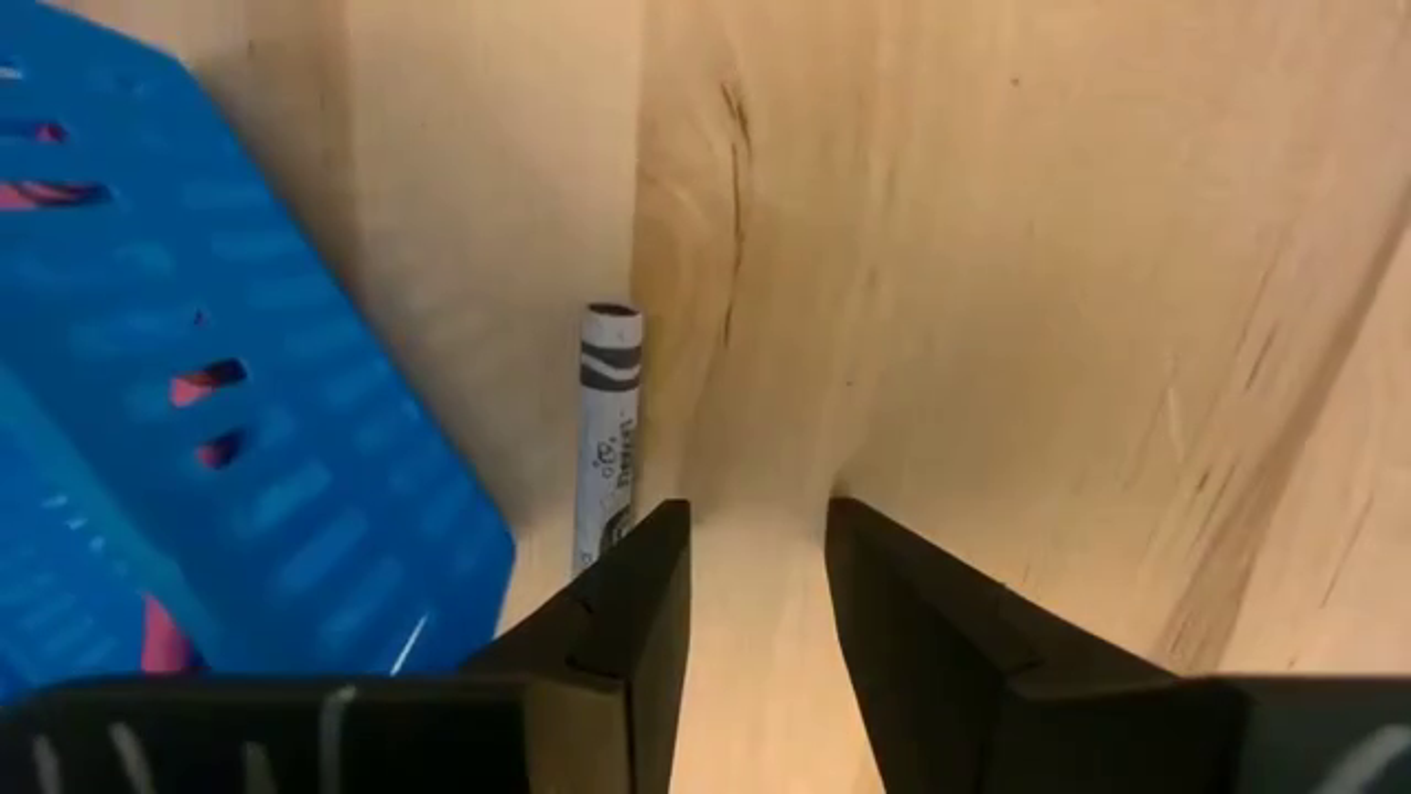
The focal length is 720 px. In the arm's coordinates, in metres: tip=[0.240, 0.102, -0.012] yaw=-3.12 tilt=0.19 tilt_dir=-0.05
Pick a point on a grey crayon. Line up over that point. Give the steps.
Grey crayon: at (607, 437)
Spot straight below the gripper: (771, 522)
Gap right in the image ≈ -0.023 m
Gap up in the image ≈ 0.015 m
Image right, in the arm's axes = (cos(yaw), sin(yaw)) = (cos(-3.12), sin(-3.12)) = (-1.000, -0.022)
Image up, in the arm's axes = (-sin(yaw), cos(yaw)) = (0.022, -1.000)
Move = gap right × image right + gap up × image up = -0.023 × (-1.000, -0.022) + 0.015 × (0.022, -1.000) = (0.023, -0.014) m
Goal = tip + move = (0.240, 0.102) + (0.023, -0.014) = (0.263, 0.088) m
Length of the move = √(0.023² + (-0.014)²) = 0.027 m
Lined up before moving (within 0.02 m)? 0.027 ≥ 0.02, so no
